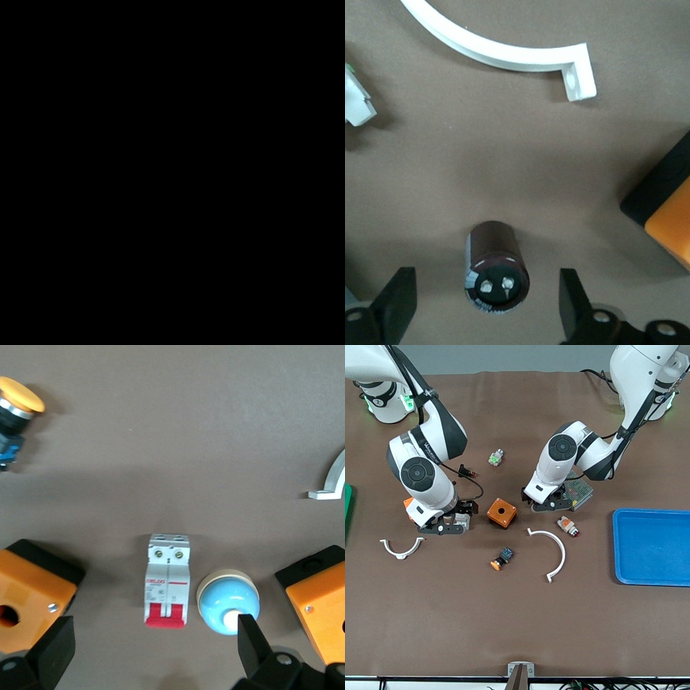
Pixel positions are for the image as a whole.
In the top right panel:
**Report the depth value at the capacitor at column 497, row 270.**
Looks like 14.7 cm.

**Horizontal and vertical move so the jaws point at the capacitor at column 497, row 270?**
Move the gripper 0.6 cm right and 1.8 cm up.

